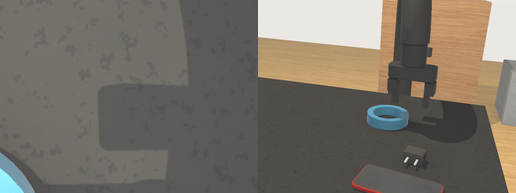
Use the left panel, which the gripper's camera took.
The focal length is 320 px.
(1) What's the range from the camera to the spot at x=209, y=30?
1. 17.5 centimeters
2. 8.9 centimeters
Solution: 1. 17.5 centimeters
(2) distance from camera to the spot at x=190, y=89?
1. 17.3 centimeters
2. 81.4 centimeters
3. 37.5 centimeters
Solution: 1. 17.3 centimeters
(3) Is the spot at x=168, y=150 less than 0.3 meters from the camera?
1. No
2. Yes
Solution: 2. Yes
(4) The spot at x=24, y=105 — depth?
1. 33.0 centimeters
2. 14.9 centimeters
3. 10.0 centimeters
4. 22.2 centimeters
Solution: 2. 14.9 centimeters
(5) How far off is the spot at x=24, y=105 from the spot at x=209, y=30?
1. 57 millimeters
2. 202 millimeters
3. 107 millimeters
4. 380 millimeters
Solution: 3. 107 millimeters
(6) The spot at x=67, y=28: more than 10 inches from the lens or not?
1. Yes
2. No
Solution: 2. No
